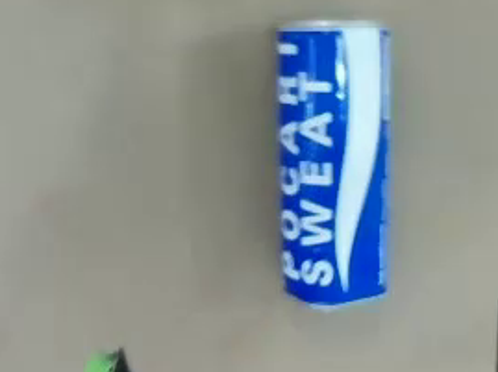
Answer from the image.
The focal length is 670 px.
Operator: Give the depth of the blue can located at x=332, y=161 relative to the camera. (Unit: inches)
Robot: 11.7 in
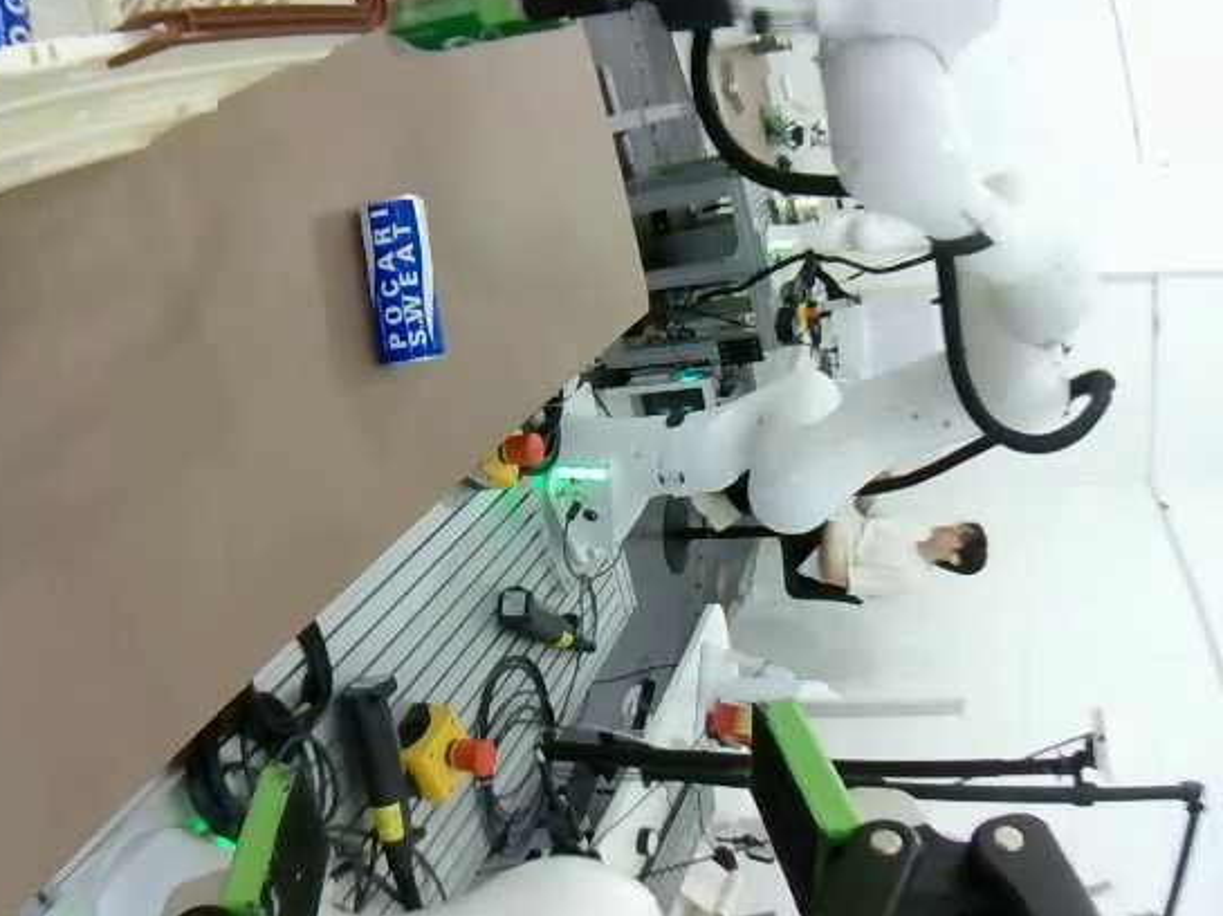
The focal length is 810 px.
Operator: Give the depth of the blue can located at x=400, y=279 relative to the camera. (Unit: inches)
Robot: 24.3 in
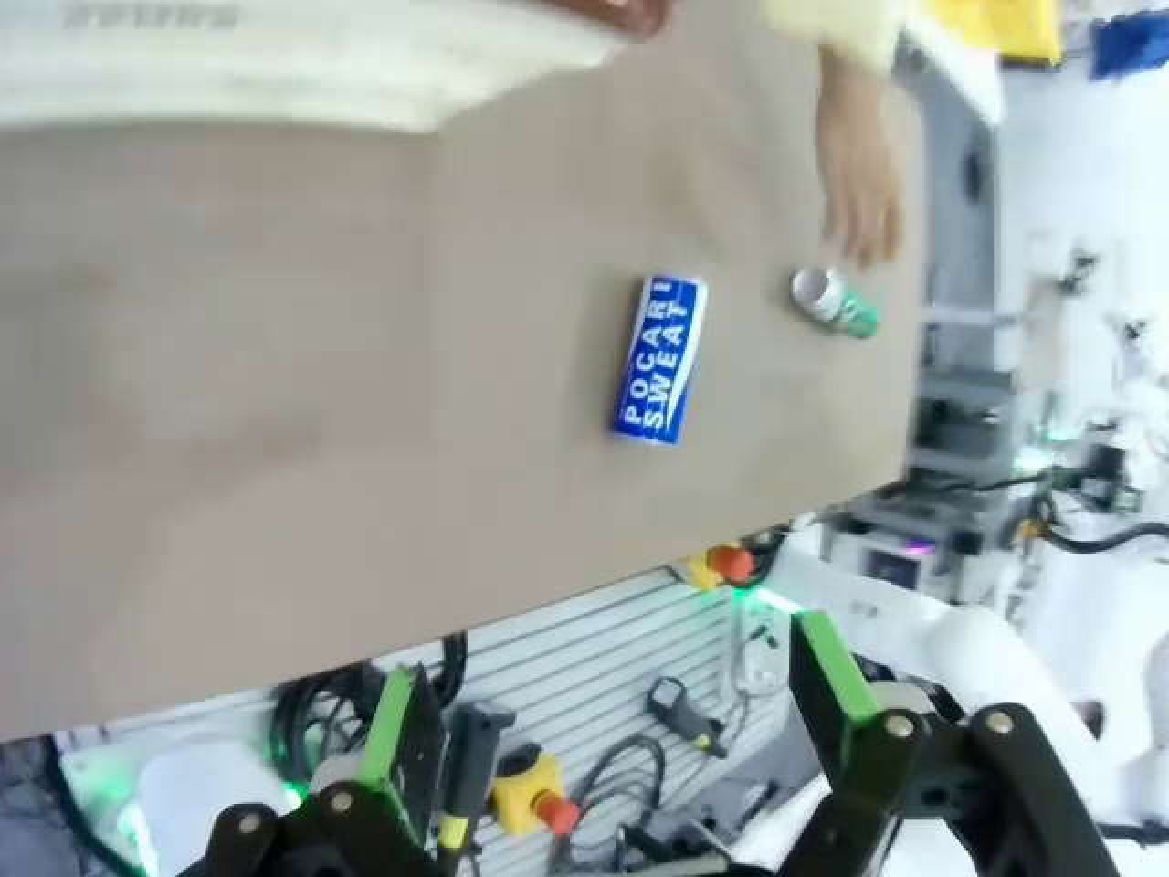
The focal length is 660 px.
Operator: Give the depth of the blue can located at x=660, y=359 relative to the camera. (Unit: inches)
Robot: 19.7 in
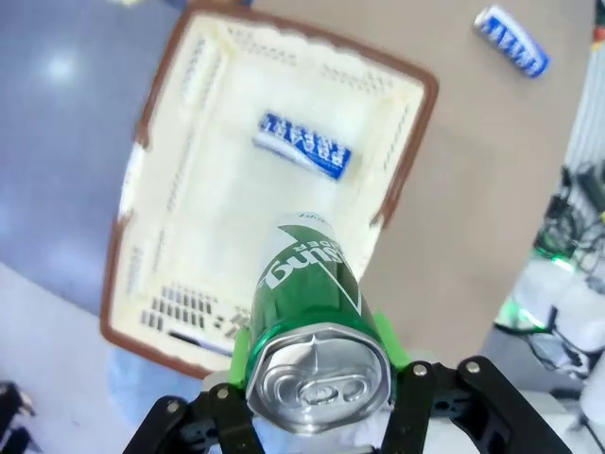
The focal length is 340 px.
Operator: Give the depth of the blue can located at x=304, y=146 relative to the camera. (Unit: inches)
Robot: 17.2 in
